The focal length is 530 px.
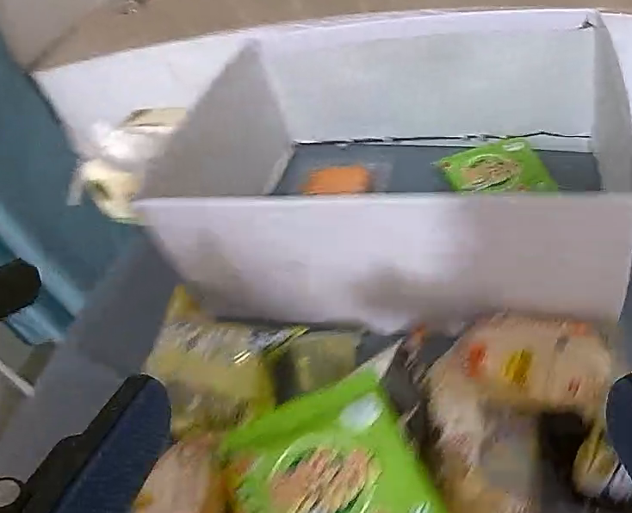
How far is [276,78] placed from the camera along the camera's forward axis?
45.7 centimetres

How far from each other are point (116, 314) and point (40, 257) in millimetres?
349

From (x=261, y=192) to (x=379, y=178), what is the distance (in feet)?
0.335

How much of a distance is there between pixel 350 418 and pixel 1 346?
1072mm

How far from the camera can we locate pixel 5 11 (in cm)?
62.4

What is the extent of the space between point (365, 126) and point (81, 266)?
510 mm

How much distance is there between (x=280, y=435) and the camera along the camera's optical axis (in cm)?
22.8

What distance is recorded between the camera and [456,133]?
43.4 centimetres

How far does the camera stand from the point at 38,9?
67.8 centimetres

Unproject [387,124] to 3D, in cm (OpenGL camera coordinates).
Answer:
(6.2, 11.6, -45.3)

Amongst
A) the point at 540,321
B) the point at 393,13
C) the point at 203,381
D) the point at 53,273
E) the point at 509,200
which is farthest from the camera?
the point at 53,273

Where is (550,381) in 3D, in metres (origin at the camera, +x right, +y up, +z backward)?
(0.106, -0.059, -0.222)

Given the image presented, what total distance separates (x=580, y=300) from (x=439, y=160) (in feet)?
0.634

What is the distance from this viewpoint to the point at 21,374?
1.059 m

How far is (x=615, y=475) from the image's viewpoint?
0.649ft

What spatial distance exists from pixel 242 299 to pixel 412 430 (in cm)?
16.4

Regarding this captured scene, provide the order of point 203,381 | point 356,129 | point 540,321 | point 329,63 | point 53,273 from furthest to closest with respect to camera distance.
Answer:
1. point 53,273
2. point 356,129
3. point 329,63
4. point 203,381
5. point 540,321

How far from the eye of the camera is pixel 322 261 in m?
0.299

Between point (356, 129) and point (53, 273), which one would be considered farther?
point (53, 273)

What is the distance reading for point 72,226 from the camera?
728 millimetres

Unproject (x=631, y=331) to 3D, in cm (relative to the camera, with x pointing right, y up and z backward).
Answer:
(18.9, -4.8, -27.9)

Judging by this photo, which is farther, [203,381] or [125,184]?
[125,184]

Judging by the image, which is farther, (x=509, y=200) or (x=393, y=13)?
(x=393, y=13)
